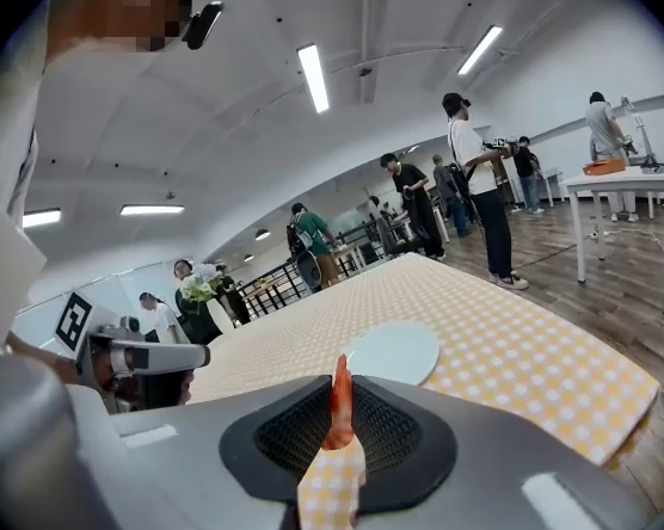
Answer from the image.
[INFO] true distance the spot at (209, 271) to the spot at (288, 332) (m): 0.51
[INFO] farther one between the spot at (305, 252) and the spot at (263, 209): spot at (263, 209)
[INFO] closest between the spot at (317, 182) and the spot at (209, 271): spot at (209, 271)
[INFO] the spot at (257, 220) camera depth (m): 3.82
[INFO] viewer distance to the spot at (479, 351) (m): 0.17
